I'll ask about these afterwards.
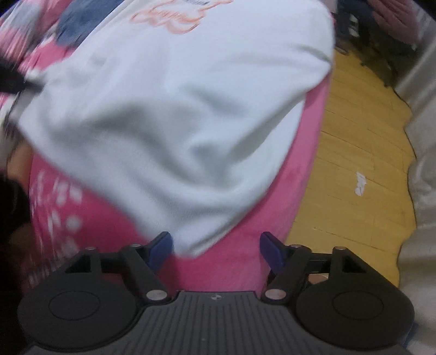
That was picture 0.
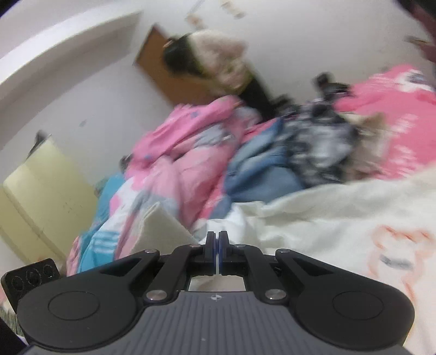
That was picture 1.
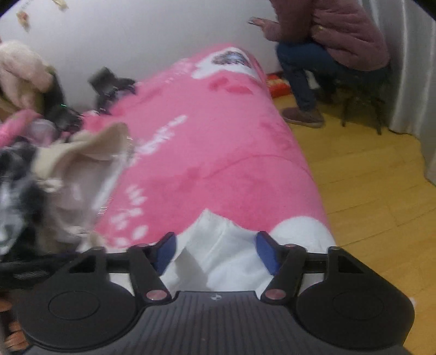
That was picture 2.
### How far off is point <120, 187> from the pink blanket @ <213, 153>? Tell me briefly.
About 14.0 cm apart.

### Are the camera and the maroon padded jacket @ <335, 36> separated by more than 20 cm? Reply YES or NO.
YES.

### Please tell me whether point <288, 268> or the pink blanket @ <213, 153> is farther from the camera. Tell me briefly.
The pink blanket @ <213, 153> is further away.

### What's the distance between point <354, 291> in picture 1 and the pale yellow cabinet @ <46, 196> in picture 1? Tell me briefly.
Best guess: 195.2 cm.

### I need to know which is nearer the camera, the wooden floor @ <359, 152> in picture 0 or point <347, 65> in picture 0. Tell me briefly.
The wooden floor @ <359, 152> in picture 0 sits closer.

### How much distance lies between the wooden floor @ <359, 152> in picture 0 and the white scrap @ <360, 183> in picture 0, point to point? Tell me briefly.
Approximately 14.5 cm.

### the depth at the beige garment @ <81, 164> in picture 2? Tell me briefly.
Roughly 25.9 cm.

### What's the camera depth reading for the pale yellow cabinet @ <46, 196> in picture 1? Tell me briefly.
It's about 129.2 cm away.

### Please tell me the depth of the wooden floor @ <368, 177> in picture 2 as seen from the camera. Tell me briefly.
The camera is 65.2 cm from the wooden floor @ <368, 177> in picture 2.

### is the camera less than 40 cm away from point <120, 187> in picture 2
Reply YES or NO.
YES.

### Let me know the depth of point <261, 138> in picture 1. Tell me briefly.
It's roughly 51.7 cm from the lens.

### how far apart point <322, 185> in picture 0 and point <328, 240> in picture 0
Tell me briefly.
Just about 20.2 cm.

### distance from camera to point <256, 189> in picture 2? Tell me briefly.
18.6 cm from the camera.

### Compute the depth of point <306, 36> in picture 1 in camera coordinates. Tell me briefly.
Depth: 116.6 cm.

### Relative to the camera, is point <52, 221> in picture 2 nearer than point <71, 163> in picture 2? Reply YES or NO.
YES.

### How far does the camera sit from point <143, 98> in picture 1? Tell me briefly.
Its depth is about 246.9 cm.

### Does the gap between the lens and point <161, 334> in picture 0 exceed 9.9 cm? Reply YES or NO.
NO.

